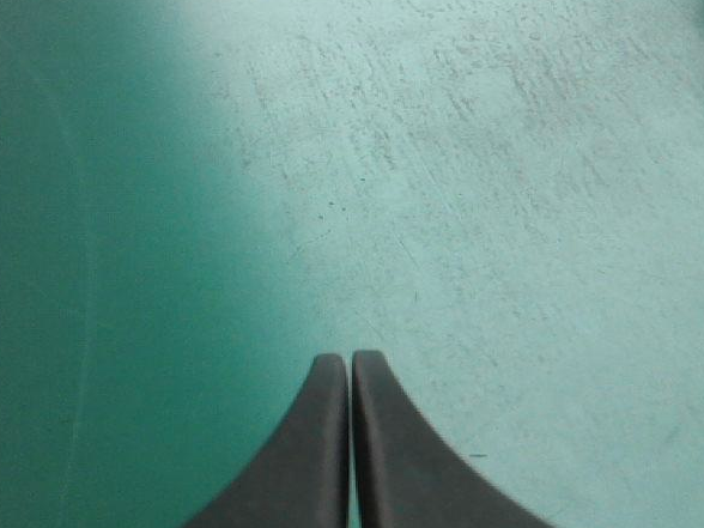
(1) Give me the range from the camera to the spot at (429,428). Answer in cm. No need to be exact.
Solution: 9
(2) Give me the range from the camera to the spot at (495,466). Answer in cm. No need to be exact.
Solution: 32
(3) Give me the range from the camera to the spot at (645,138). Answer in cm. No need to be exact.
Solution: 41
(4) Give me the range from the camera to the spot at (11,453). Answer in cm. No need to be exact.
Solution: 35
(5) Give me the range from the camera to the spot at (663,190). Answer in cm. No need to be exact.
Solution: 39
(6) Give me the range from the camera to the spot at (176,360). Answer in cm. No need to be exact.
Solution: 37
